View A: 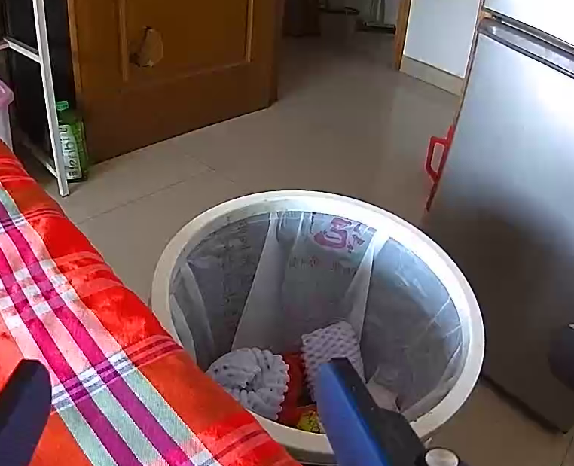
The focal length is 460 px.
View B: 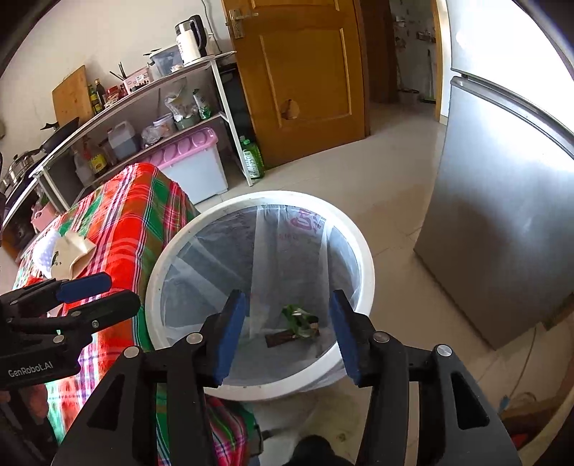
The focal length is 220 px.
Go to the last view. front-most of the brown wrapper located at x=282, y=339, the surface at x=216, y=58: brown wrapper located at x=282, y=339
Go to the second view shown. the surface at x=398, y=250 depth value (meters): 0.74
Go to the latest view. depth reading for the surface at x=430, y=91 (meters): 2.13
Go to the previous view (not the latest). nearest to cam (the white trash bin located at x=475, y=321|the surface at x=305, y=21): white trash bin located at x=475, y=321
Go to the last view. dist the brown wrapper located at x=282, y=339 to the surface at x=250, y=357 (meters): 0.06
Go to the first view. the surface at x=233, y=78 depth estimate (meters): 1.53
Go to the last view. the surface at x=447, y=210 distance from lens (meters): 0.46
